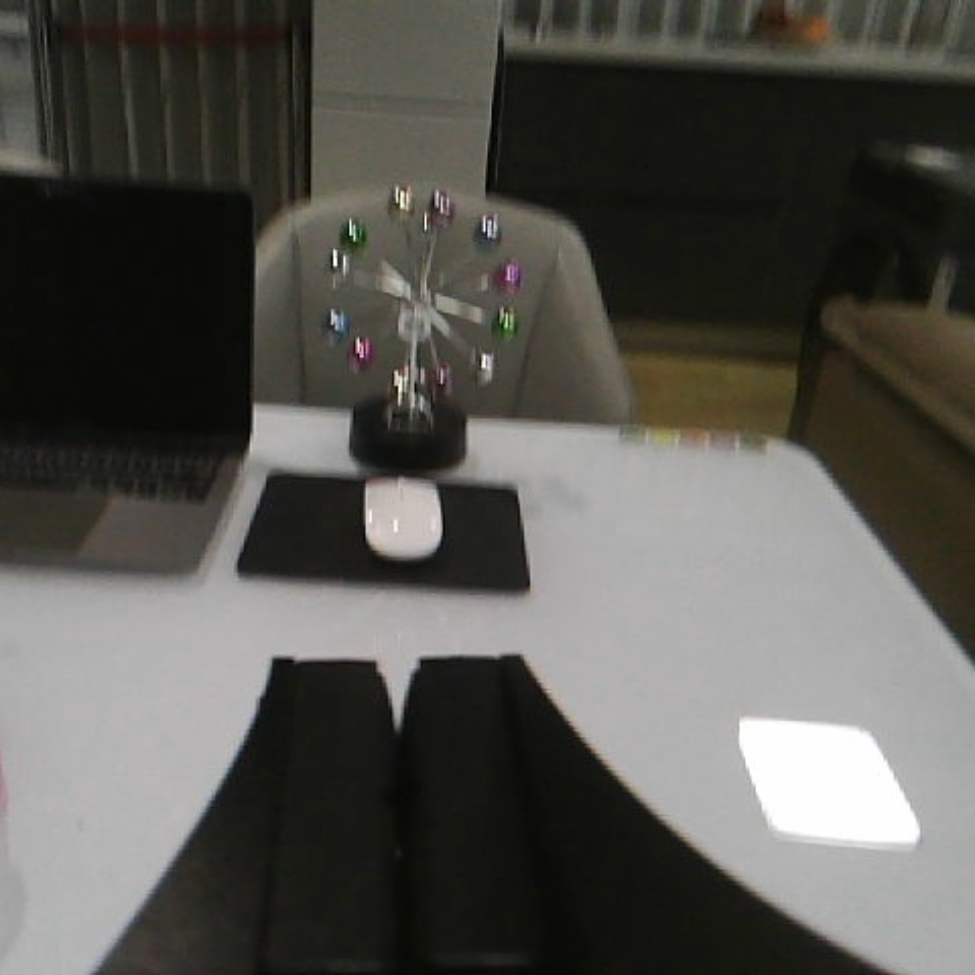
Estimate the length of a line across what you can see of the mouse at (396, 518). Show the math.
Actual span ≈ 5.7 cm
Edges: (364, 518), (441, 518)
Span in pixels = 441 - 364 = 77 px
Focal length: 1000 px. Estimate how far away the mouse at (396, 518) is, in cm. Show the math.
Distance = focal length · actual span / span in pixels = 1000 · 5.7 / 77 = 74.0 cm
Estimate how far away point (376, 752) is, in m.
0.098
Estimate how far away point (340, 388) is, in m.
1.120
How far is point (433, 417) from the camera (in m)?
0.873
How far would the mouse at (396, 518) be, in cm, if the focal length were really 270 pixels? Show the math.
Distance = focal length · actual span / span in pixels = 270 · 5.7 / 77 = 20.0 cm
